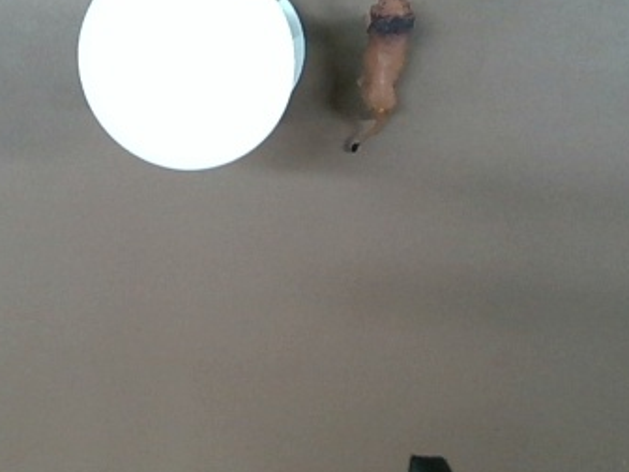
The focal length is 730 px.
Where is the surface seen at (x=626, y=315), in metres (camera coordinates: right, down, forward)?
(0.270, 0.069, 0.663)

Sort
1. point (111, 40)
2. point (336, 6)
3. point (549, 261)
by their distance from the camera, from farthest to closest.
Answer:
point (549, 261), point (336, 6), point (111, 40)

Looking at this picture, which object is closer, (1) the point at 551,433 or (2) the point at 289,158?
(2) the point at 289,158

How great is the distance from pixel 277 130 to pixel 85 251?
0.664 ft

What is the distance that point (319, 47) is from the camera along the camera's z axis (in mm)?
599

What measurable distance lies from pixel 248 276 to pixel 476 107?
0.240m

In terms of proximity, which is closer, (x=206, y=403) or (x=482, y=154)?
(x=482, y=154)

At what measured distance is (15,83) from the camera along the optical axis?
59.3 cm

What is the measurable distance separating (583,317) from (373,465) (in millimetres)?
231

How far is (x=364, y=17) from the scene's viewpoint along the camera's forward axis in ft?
1.949

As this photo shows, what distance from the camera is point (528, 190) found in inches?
24.92

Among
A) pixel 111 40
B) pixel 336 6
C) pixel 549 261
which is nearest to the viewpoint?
pixel 111 40

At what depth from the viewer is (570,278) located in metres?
0.653

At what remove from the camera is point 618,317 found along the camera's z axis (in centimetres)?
66.3

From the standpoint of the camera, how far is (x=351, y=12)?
593mm

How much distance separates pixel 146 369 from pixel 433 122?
33.6 cm

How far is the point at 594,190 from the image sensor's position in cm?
63.5

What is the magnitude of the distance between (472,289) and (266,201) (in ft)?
0.642

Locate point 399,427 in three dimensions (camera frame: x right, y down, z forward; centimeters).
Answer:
(7.6, 17.6, 68.0)

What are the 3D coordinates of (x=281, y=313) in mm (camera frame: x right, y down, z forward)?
(-31, 69, 650)

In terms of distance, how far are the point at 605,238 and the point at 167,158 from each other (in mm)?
420

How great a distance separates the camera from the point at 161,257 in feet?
2.080

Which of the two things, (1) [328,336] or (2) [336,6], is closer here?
(2) [336,6]
